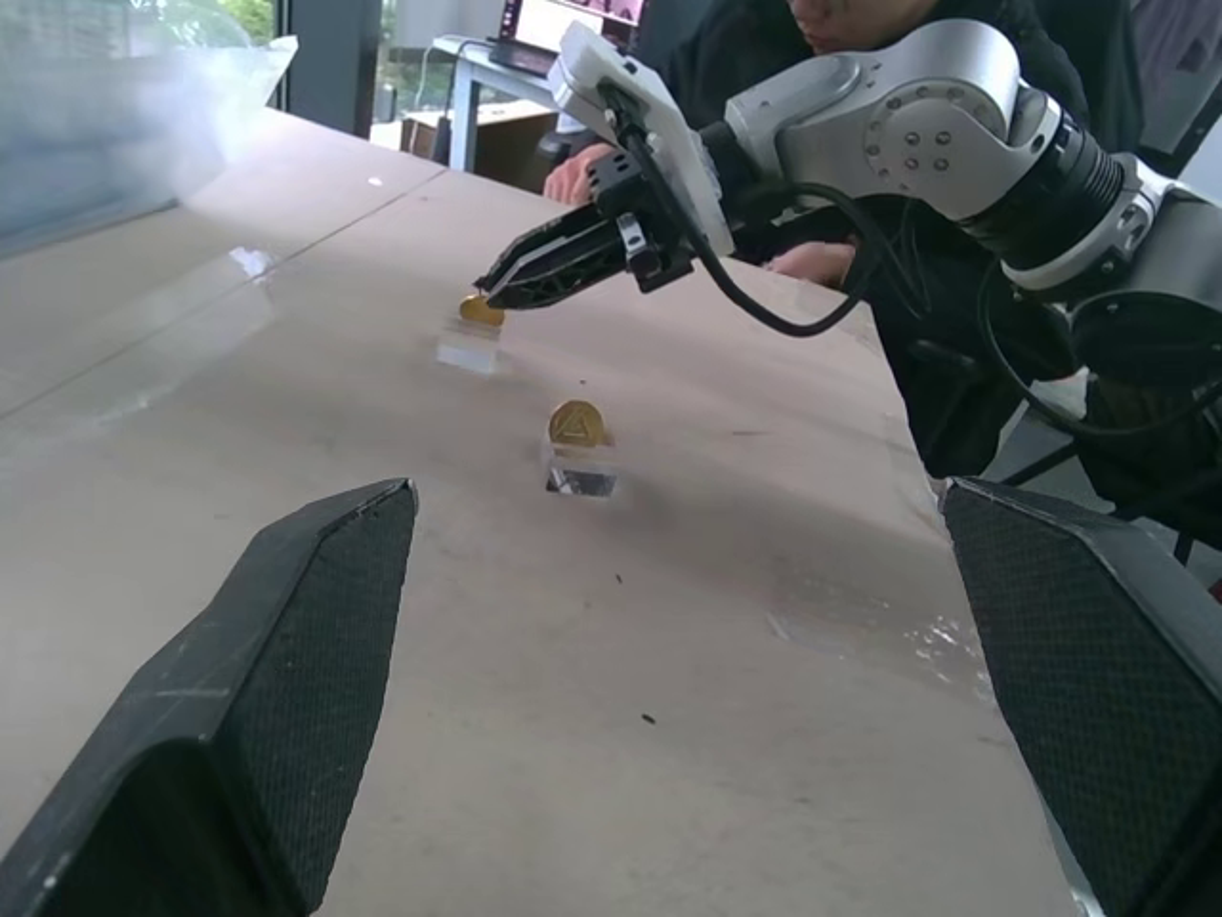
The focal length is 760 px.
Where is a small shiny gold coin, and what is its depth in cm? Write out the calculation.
Pixel: (575, 425)
Endpoints: (550, 423), (602, 423)
Size in the image = 602 − 550 = 52 px
Actual size ≈ 2.3 cm
Depth = focal length × actual size ÷ size in the image = 760 × 2.3 ÷ 52 = 33.6 cm
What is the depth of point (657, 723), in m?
0.23
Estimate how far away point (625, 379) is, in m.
0.40
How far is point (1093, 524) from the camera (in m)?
0.08
